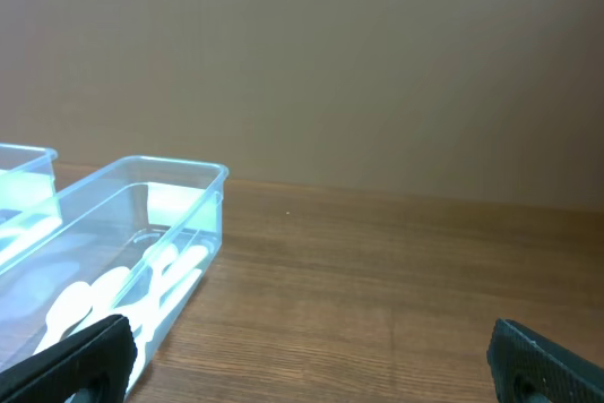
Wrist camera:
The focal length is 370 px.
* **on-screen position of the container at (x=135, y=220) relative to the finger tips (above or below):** above
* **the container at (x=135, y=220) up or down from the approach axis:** down
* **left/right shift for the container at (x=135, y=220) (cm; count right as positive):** -22.1
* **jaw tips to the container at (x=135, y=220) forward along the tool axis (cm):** 33.0
